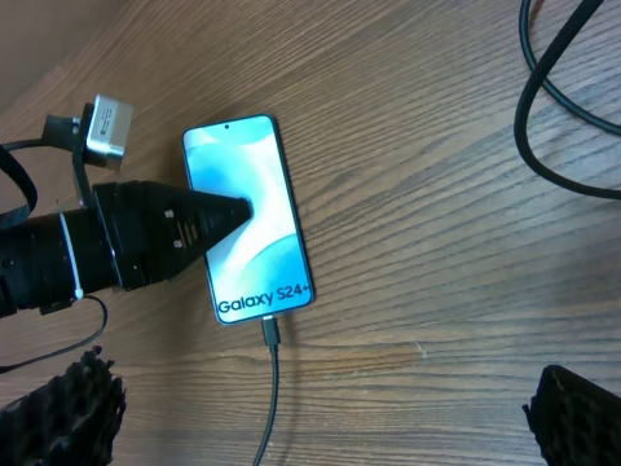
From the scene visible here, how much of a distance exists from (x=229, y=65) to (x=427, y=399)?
12.52 inches

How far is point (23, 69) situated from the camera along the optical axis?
0.55 metres

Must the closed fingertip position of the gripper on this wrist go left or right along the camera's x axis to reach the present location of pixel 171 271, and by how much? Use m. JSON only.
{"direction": "left", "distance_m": 0.100}

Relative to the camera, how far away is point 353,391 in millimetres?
318

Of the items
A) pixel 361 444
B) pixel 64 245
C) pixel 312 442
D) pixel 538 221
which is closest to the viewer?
pixel 538 221

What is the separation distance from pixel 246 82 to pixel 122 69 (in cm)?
18.3

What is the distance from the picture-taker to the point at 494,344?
0.852 feet

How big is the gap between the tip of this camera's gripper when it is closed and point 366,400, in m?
0.24

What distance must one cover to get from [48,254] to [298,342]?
187mm

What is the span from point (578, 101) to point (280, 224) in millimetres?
218

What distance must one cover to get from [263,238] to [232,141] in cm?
8.4

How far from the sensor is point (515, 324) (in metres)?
0.25

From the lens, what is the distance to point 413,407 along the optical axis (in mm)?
292

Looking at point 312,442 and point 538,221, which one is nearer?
point 538,221

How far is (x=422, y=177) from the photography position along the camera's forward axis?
0.28 metres

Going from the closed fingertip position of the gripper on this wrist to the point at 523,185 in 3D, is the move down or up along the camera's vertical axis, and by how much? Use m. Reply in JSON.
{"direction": "up", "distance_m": 0.063}

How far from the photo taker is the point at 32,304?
272 mm

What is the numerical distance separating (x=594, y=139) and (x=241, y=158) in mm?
246

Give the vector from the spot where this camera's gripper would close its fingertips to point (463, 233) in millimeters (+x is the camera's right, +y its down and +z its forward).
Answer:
(95, -34, 173)

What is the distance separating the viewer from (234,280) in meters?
0.34

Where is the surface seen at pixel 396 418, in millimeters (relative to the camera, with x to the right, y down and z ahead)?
(62, 134, 300)

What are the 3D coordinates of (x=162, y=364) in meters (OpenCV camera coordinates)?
(-0.153, 0.136, 0.443)

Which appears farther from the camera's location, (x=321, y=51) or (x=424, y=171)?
(x=321, y=51)

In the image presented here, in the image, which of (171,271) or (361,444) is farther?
(361,444)

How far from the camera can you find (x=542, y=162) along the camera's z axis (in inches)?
9.48

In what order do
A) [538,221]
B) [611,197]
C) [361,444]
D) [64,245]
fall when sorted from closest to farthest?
[611,197]
[538,221]
[64,245]
[361,444]

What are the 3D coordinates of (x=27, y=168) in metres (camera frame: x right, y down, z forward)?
(-0.383, -0.087, 0.587)
